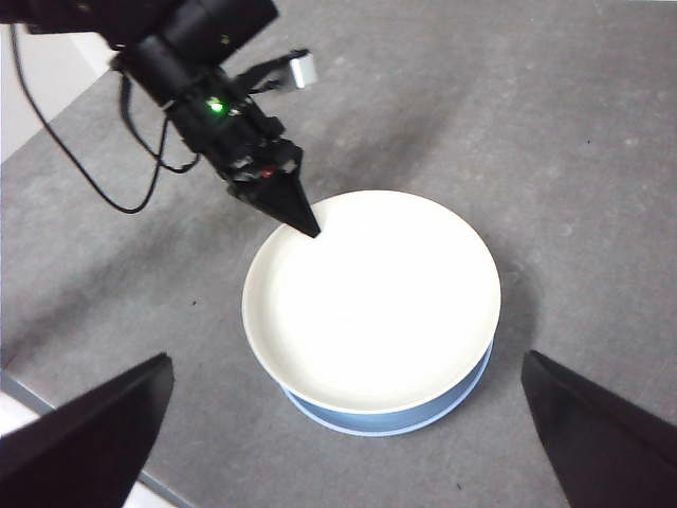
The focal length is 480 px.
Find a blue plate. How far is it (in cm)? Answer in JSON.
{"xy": [422, 416], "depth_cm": 35.6}
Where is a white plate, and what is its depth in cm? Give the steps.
Location: (376, 303)
Opposite edges: (242, 302), (499, 302)
Size in pixels = 499 − 242 = 257 px
True size ≈ 19.4 cm
Distance = focal length × true size ÷ size in pixels = 480 × 19.4 ÷ 257 = 36.2 cm
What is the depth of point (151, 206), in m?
0.608
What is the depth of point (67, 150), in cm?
70.1
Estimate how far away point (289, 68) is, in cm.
36.5
